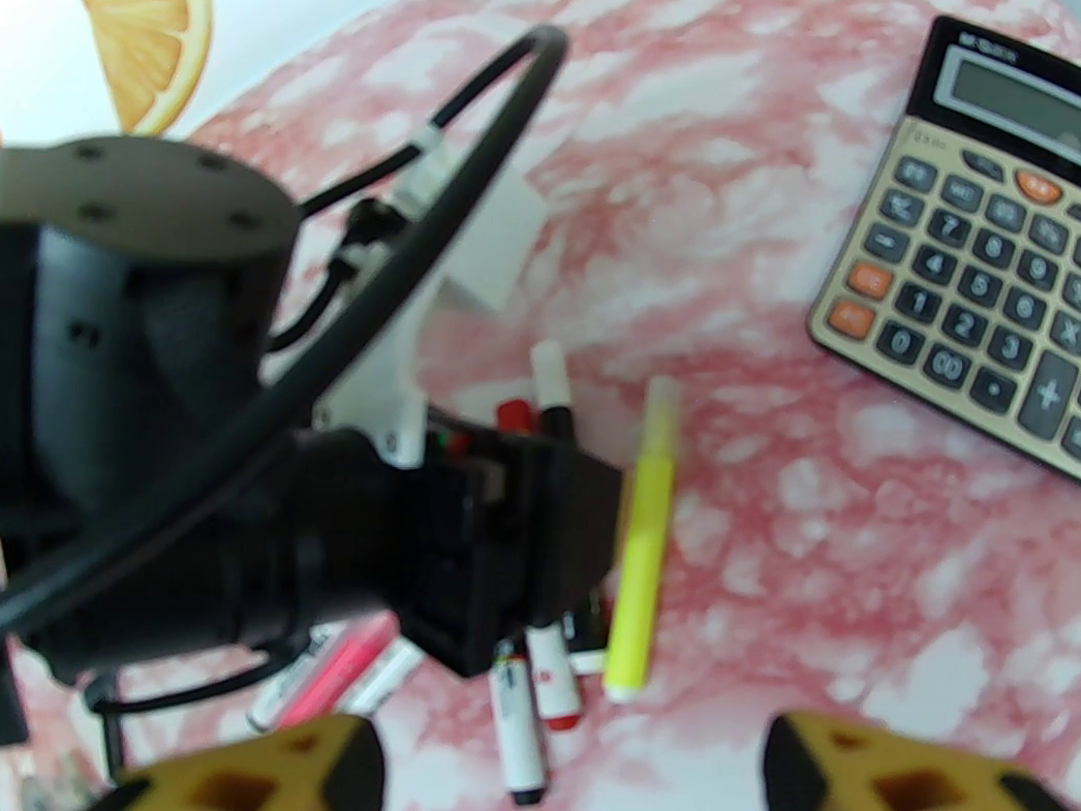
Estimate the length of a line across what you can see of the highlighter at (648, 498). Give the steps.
Physical size ~ 13.3 cm
Opposite edges: (623, 701), (664, 377)
Apparent size = sqrt((664 - 623)**2 + (701 - 377)**2) = 327 px
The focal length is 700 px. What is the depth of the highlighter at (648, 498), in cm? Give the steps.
Depth = focal length * physical size / apparent size = 700 * 13.3 / 327 = 28.5 cm
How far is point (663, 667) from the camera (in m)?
0.262
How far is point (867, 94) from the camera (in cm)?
30.3
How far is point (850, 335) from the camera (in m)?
0.257
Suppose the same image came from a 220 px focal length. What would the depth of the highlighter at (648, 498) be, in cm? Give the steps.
Depth = focal length * physical size / apparent size = 220 * 13.3 / 327 = 8.9 cm
